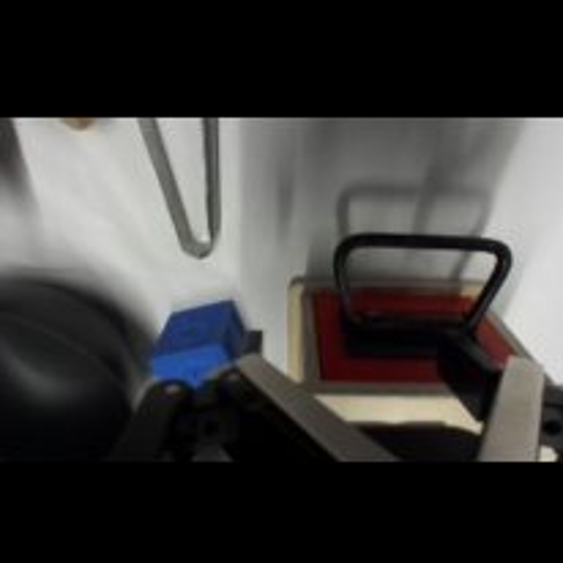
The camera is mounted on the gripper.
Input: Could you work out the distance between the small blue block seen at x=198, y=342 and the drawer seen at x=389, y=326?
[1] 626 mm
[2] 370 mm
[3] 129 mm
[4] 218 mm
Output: [3]
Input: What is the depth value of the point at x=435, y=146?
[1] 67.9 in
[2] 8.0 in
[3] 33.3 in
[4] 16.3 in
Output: [2]
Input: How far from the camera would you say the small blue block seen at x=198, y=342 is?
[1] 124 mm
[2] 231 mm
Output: [2]
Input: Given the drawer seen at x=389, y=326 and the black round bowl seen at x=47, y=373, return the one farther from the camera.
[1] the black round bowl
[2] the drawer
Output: [1]
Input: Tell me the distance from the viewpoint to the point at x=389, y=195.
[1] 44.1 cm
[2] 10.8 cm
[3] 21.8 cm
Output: [3]
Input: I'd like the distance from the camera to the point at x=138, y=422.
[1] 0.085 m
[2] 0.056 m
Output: [1]
